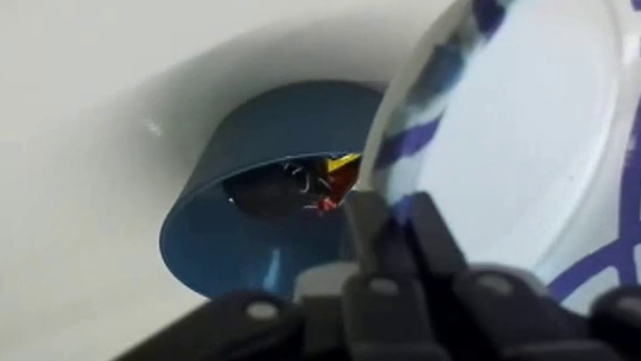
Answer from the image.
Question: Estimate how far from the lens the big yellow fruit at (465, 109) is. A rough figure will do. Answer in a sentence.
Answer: No big yellow fruit in view, so I can't say.

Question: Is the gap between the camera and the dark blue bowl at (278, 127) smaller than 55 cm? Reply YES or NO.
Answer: YES

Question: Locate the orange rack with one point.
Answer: I can't answer that: there isn't an orange rack in the photo.

